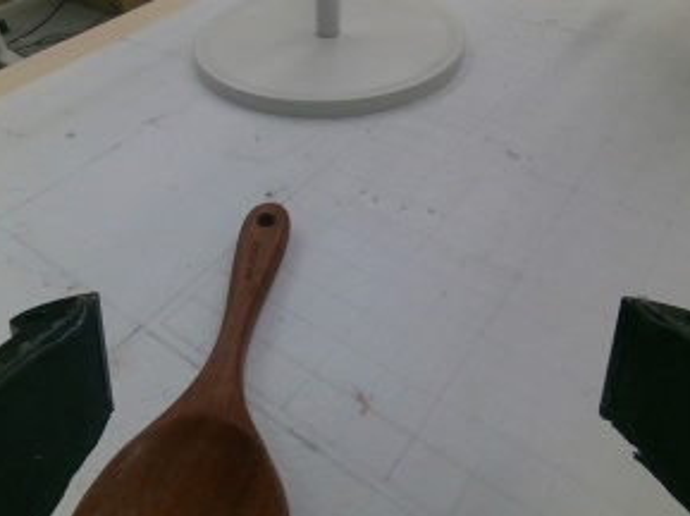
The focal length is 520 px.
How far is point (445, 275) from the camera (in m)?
0.244
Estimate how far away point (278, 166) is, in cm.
30.9
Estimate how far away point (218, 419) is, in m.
0.185
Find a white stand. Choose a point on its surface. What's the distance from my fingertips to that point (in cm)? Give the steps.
Where the fingertips would meet: pixel (347, 321), depth ≈ 11.4 cm
White stand: pixel (378, 58), depth ≈ 37.8 cm
Ahead = object depth − fingertip depth = 37.8 − 11.4 = 26.4 cm
Right of the fingertips ≈ 4.5 cm
Down from the fingertips ≈ -17.5 cm
Total distance = √(ahead² + right² + down²) = √(26.4² + 4.5² + (-17.5)²) = 32.0 cm
